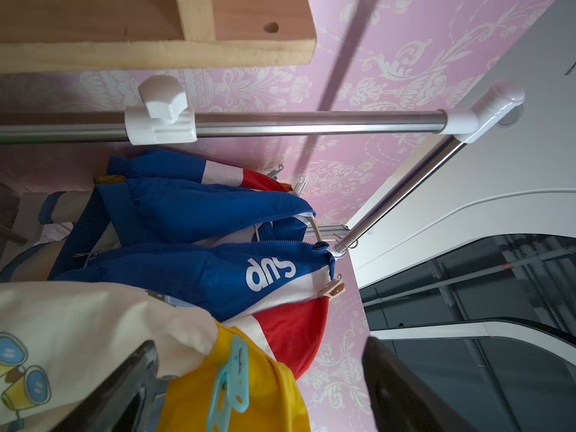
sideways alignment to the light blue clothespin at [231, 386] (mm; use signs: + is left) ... +18
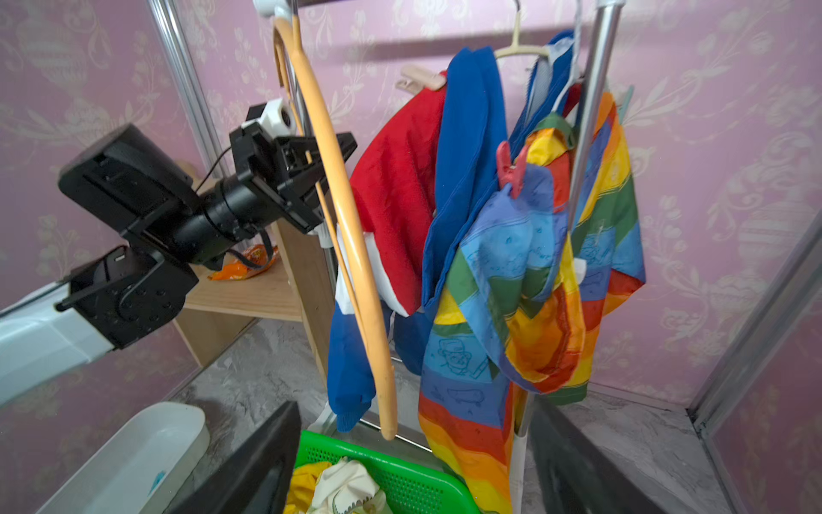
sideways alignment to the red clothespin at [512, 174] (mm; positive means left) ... -81
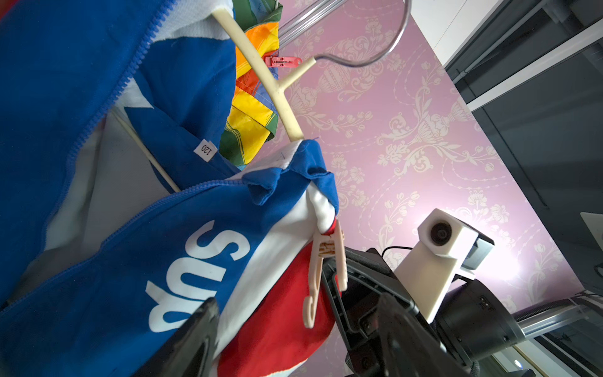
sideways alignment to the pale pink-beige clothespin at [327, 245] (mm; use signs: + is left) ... -20
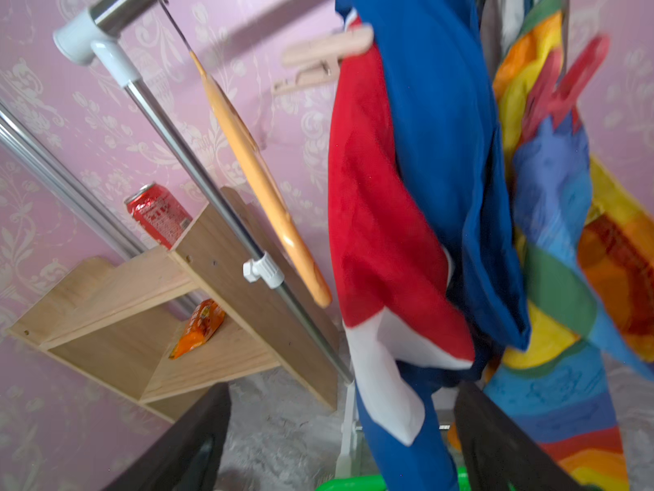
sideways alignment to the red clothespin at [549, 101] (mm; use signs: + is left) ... -114
